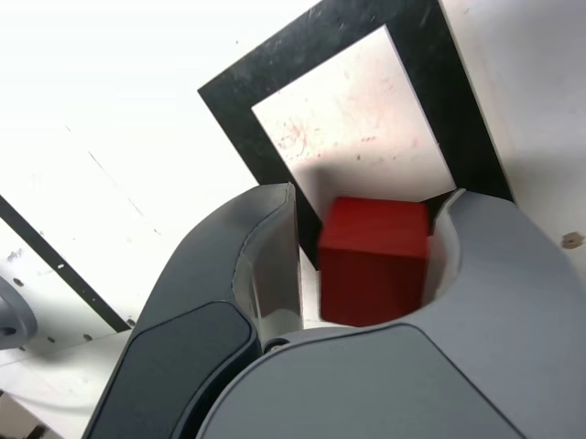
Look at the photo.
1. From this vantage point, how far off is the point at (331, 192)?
16.5 centimeters
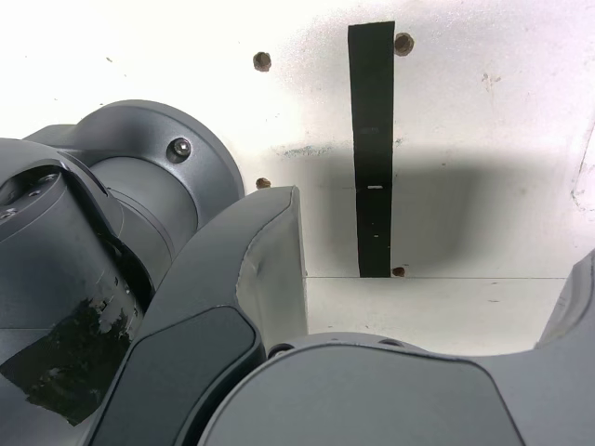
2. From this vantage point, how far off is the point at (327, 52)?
16.5 centimeters
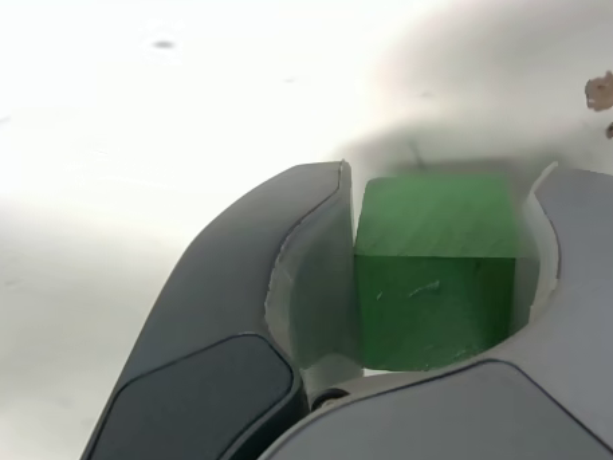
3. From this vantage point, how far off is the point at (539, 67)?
16.4 centimeters
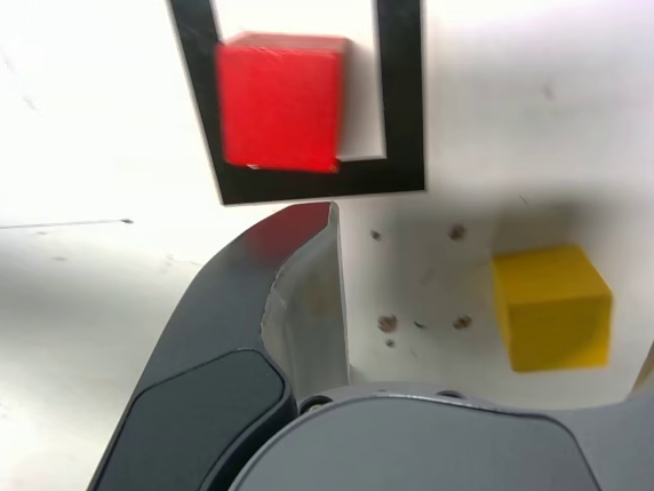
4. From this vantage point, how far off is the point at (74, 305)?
26.4 centimeters
